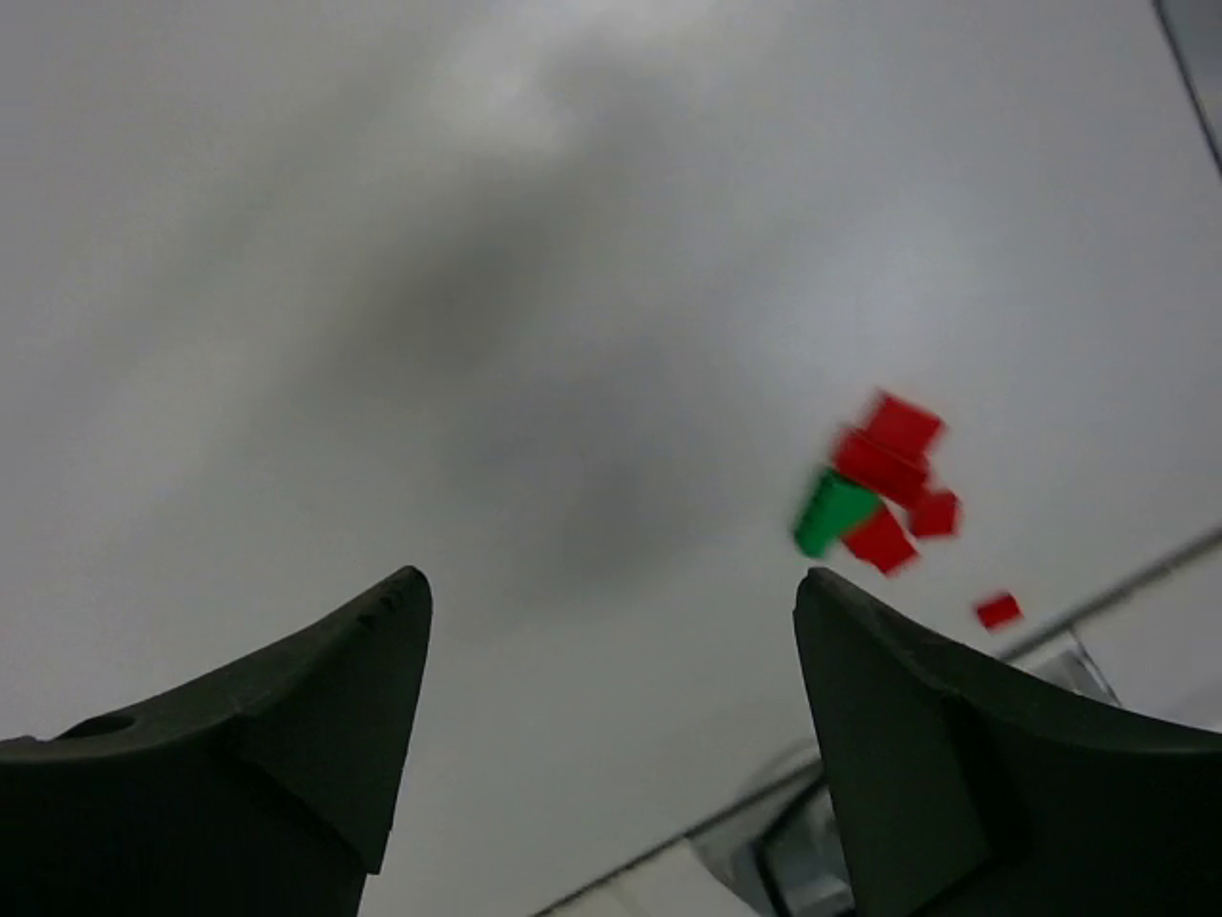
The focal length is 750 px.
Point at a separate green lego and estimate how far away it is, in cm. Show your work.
Location: (842, 505)
Edge pixels: (798, 543), (856, 485)
Span in pixels = sqrt((856 - 798)**2 + (543 - 485)**2) = 82 px
Real span ~ 3.1 cm
Depth = focal length * real span / span in pixels = 750 * 3.1 / 82 = 28.4 cm
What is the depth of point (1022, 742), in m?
0.065
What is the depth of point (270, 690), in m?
0.084
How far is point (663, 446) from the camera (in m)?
0.273
